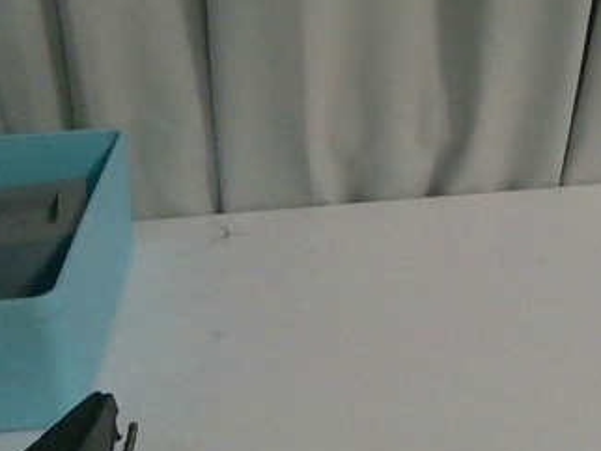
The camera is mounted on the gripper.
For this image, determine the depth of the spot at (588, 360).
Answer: Depth: 50.1 centimetres.
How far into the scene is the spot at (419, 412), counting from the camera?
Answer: Roughly 46.7 centimetres from the viewpoint.
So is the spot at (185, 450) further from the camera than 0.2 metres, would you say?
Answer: yep
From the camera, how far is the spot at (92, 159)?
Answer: 61.3 centimetres.
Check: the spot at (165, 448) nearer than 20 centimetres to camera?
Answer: nope
